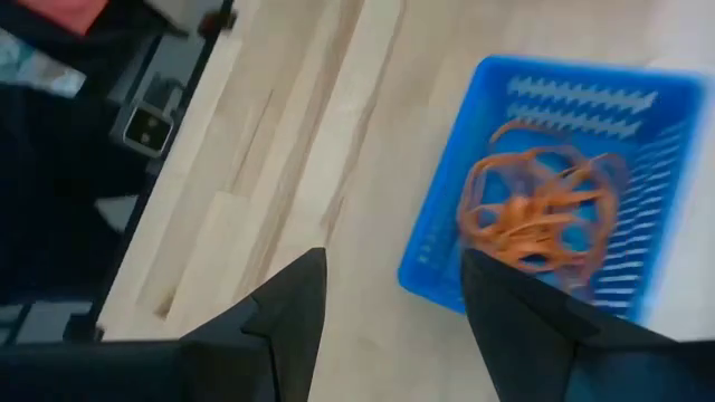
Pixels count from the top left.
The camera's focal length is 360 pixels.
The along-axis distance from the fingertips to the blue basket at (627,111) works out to 0.116 m.
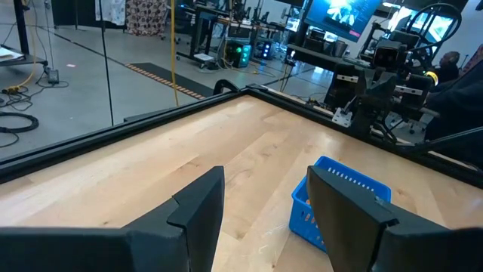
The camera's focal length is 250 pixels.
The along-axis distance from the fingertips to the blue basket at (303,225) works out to 0.149 m.
